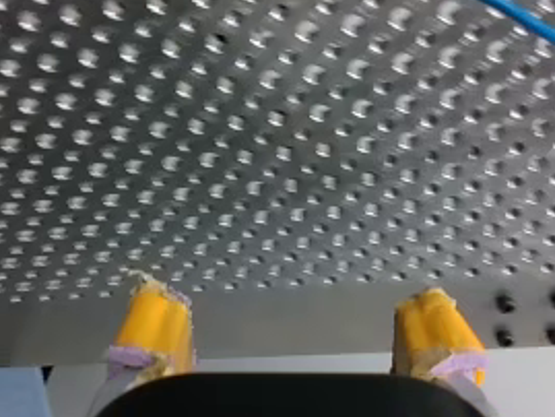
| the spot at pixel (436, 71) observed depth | 27.5 centimetres. |
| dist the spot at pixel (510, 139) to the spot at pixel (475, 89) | 3.3 centimetres. |
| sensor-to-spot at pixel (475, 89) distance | 27.8 centimetres. |
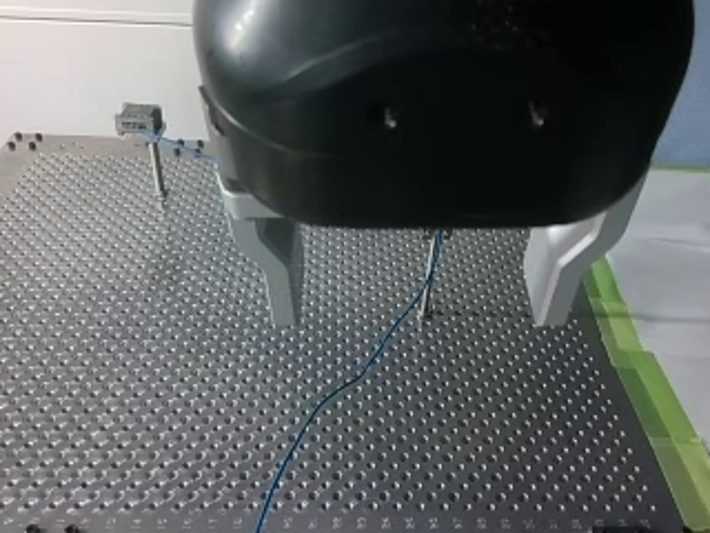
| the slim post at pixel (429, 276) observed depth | 66.4 centimetres. |
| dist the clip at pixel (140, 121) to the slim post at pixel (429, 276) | 40.3 centimetres. |
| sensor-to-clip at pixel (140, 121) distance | 81.2 centimetres. |
